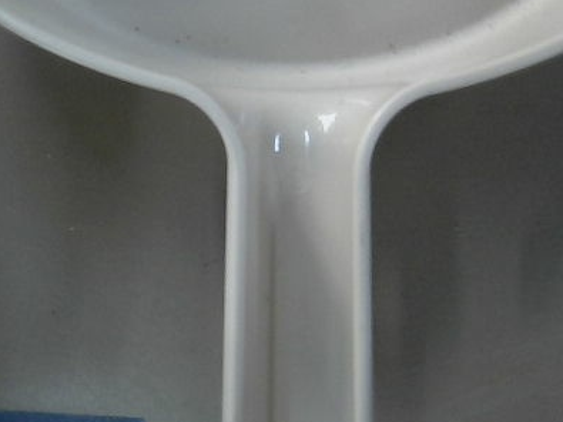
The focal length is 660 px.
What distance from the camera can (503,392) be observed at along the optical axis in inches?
8.42

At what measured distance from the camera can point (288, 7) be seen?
200mm

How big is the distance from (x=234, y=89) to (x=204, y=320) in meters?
0.07

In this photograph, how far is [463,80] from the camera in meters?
0.17

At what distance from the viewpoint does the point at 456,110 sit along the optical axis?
0.677ft

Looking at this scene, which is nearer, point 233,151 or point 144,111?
point 233,151

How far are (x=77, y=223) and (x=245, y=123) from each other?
80 mm

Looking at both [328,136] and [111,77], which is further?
[111,77]

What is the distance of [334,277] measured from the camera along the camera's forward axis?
0.506 feet

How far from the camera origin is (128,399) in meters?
0.21

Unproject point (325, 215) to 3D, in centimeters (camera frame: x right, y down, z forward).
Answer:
(1.0, 0.1, 15.4)

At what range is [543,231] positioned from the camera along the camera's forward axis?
0.21 metres

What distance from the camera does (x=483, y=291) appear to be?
211 millimetres

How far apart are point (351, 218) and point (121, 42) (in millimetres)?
91

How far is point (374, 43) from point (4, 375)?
0.16 metres

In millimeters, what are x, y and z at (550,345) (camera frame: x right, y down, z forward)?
(85, 43, 213)

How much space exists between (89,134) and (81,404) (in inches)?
3.49

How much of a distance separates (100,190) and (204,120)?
40mm

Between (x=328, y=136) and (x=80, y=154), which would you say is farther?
(x=80, y=154)

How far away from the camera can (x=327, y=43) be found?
201mm

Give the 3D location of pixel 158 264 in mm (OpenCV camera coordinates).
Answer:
(-40, 17, 211)
